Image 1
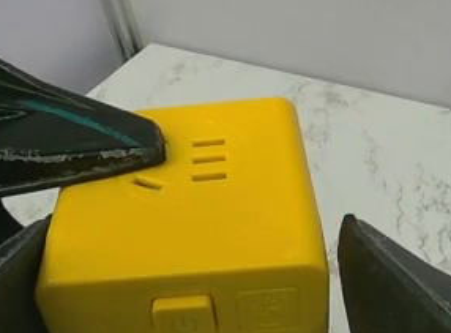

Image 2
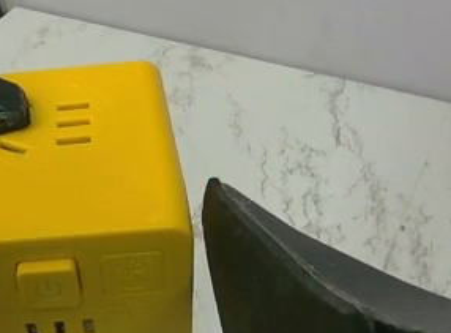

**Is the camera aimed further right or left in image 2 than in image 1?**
right

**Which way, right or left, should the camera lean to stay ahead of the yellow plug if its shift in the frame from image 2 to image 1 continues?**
right

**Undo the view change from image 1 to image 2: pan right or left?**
left

